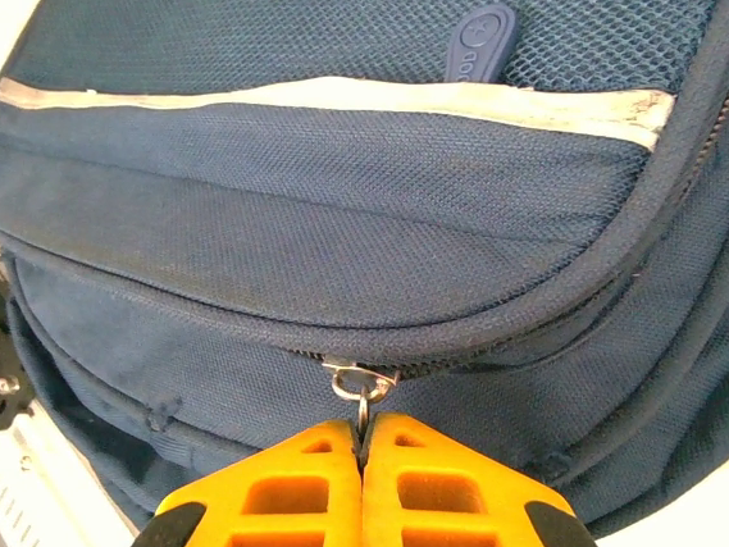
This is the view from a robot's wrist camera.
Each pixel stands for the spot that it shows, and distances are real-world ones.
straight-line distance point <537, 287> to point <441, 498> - 1.5 inches
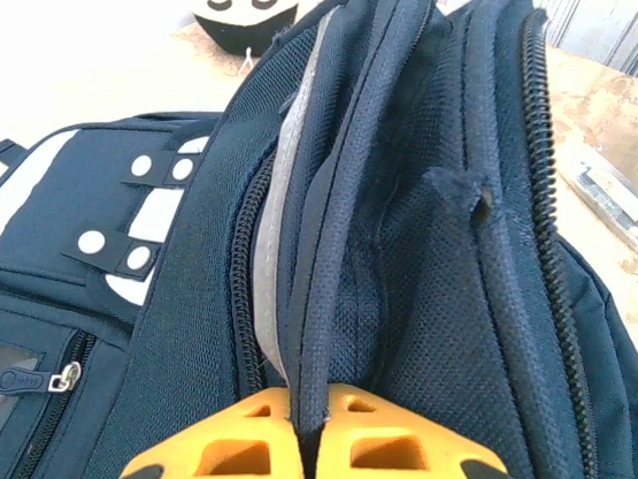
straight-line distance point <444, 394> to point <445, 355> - 0.3 inches
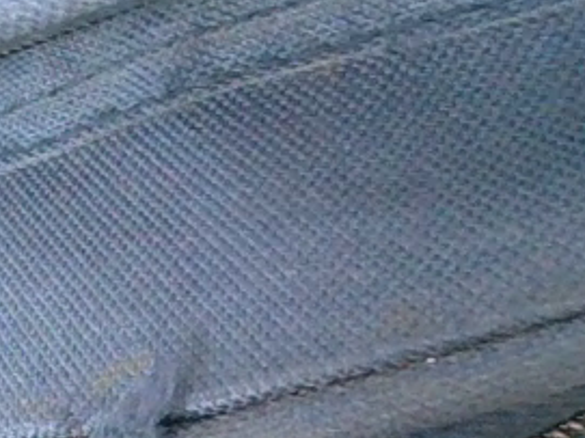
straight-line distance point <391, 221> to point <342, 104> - 0.4 inches
